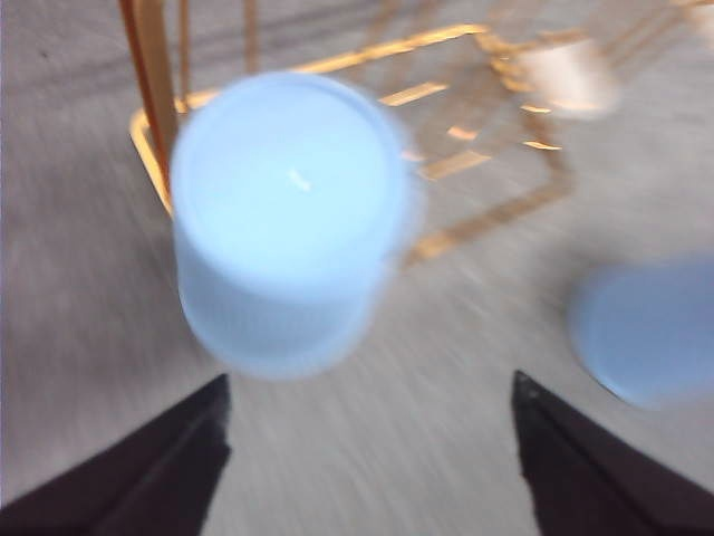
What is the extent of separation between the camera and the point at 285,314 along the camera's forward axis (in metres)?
0.156

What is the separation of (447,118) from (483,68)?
5.0 cm

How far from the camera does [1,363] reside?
0.225 metres

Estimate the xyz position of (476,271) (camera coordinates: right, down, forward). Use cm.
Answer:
(6.3, 0.3, 30.2)

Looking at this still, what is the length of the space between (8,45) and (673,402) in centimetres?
43.0

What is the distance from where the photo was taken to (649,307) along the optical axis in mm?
262

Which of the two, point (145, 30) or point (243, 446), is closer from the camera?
point (145, 30)

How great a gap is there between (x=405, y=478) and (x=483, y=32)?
28.9cm

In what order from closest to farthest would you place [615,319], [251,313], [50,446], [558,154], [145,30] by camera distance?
[145,30] < [251,313] < [50,446] < [615,319] < [558,154]

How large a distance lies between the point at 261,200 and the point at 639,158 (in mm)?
322

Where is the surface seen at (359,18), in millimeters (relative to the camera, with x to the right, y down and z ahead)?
(-7, -158, 324)

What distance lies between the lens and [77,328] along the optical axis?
0.237 metres

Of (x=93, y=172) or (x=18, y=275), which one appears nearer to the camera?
(x=18, y=275)

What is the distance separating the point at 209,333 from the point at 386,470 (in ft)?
0.404

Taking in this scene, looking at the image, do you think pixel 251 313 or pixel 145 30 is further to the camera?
pixel 251 313

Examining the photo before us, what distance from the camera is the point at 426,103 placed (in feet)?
1.056

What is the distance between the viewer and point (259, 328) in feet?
0.553

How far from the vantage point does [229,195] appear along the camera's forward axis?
0.427 ft

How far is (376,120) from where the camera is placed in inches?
5.78

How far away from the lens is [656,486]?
0.253 feet

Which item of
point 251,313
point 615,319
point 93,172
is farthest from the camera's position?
point 615,319

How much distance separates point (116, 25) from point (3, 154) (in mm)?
93

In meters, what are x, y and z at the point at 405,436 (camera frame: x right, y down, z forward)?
(0.018, 0.088, 0.266)
